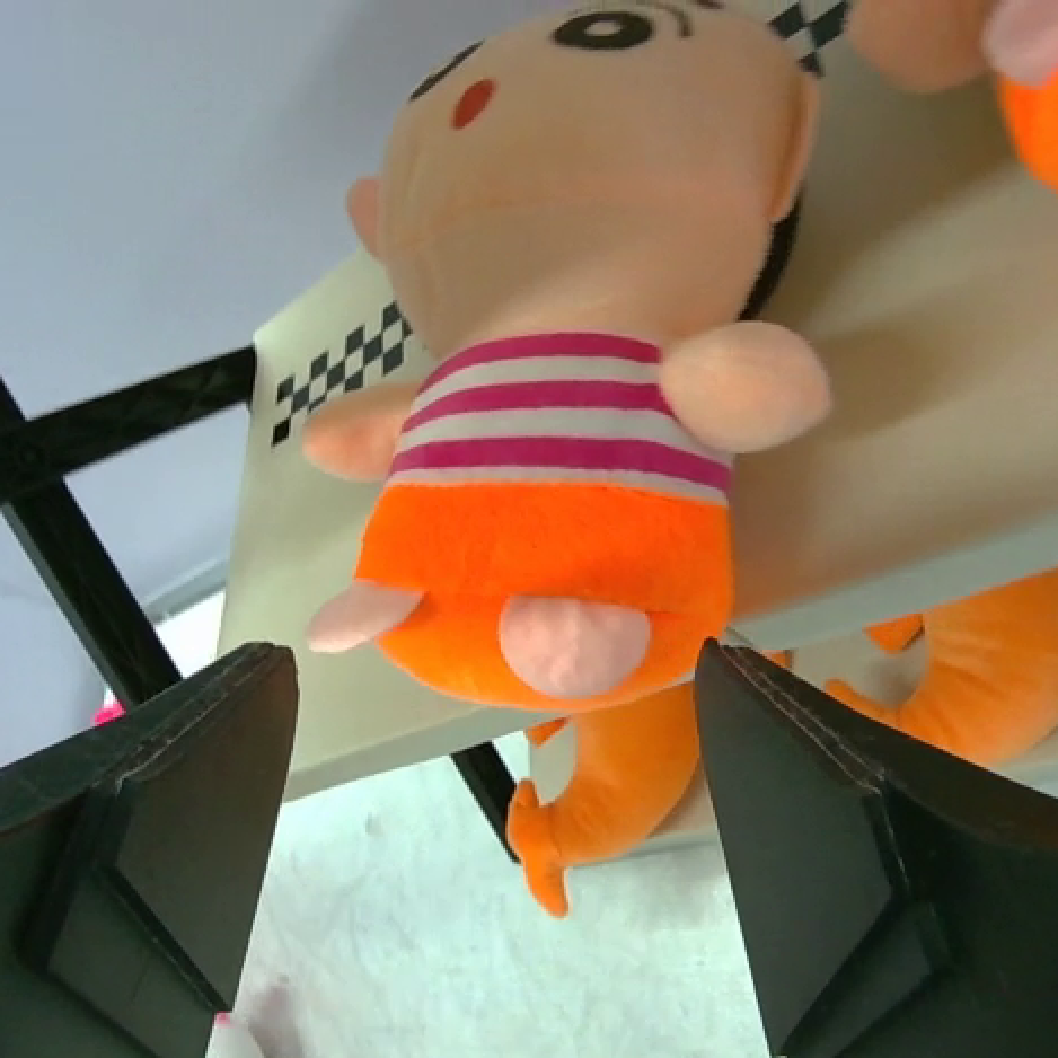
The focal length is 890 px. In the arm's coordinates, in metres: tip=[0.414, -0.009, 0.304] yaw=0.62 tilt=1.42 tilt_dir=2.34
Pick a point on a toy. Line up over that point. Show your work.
Toy: at (583, 192)
Spot straight below the gripper: (585, 688)
Gap right in the image ≈ 0.024 m
Gap up in the image ≈ 0.094 m
Image right, in the arm's axes = (cos(yaw), sin(yaw)) = (cos(0.62), sin(0.62)) = (0.814, 0.581)
Image up, in the arm's axes = (-sin(yaw), cos(yaw)) = (-0.581, 0.814)
Move = gap right × image right + gap up × image up = 0.024 × (0.814, 0.581) + 0.094 × (-0.581, 0.814) = (-0.035, 0.090) m
Target = tip + move = (0.414, -0.009) + (-0.035, 0.090) = (0.379, 0.081) m
Distance to move = √((-0.035)² + 0.090²) = 0.097 m
Already lined up (within 0.02 m)? 0.097 ≥ 0.02, so no
